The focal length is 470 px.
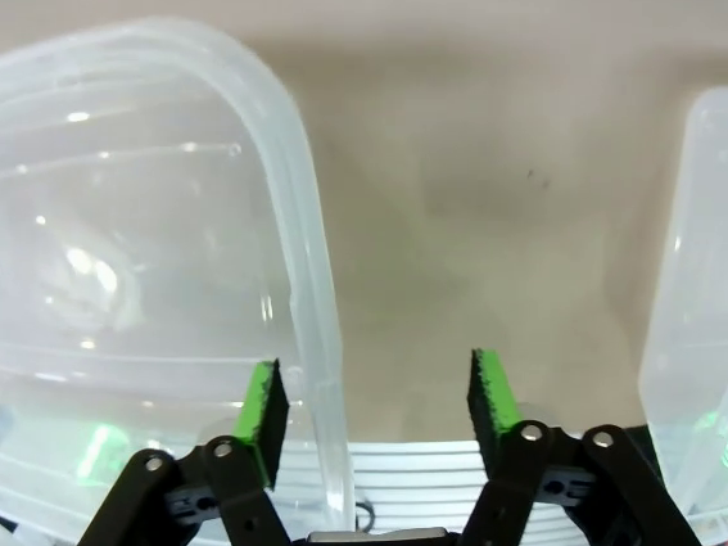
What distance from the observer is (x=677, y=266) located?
7.37 inches

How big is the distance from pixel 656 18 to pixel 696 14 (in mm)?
22

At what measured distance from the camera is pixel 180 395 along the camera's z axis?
9.56 inches

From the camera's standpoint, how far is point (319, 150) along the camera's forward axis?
0.577 ft

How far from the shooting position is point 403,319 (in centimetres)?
20.9

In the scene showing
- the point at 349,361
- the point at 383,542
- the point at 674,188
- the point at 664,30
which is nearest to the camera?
the point at 383,542

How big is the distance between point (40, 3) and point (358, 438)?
0.907ft

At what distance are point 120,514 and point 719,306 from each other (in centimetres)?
26.8

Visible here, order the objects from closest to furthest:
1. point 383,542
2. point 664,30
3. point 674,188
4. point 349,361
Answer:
point 383,542 → point 664,30 → point 674,188 → point 349,361

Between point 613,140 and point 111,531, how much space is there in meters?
0.206

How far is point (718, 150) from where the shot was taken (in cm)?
15.9

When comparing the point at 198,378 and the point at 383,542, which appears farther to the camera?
the point at 198,378

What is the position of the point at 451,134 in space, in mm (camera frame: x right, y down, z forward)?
(33, -53, 169)

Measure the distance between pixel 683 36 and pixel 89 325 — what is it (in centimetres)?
32.0

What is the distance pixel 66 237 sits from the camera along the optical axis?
201 millimetres

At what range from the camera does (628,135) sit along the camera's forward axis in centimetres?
16.3

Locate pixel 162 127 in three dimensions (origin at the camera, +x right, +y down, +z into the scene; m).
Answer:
(-0.083, -0.060, 0.174)

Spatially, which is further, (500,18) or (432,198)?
(432,198)

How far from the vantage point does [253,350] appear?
22.3cm

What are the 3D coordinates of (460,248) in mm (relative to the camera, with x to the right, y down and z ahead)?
(40, -10, 191)

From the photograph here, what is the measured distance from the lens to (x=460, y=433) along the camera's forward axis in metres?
0.243

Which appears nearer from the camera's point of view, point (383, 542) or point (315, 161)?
point (383, 542)
